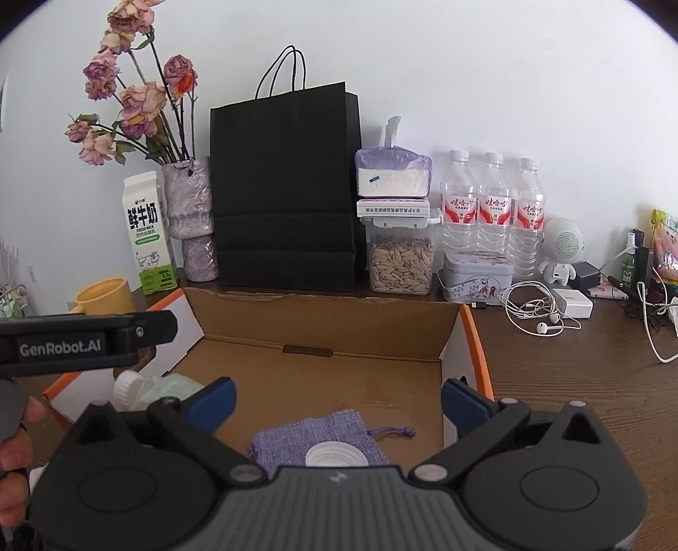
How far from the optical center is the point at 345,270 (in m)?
0.486

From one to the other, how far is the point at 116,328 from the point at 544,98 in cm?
64.8

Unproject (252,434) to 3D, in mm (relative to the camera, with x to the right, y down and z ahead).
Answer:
(-74, 107, 243)

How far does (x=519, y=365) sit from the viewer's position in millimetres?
303

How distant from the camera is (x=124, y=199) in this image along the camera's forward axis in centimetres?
45.5

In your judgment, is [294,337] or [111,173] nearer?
[294,337]

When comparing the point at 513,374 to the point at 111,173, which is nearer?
the point at 513,374

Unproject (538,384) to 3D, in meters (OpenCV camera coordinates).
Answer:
(0.204, 0.081, 0.272)

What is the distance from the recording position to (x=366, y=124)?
0.482m

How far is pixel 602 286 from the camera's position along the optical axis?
0.443 meters

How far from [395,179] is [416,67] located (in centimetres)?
24.6

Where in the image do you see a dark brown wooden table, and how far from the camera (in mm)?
[572, 369], 283 mm

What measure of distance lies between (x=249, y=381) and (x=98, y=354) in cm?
21.0

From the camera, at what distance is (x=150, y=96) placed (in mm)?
349

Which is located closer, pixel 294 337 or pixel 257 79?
pixel 294 337

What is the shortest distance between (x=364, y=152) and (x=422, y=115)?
175 millimetres

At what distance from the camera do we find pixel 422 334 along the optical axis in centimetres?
30.9

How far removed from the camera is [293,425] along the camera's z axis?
238mm
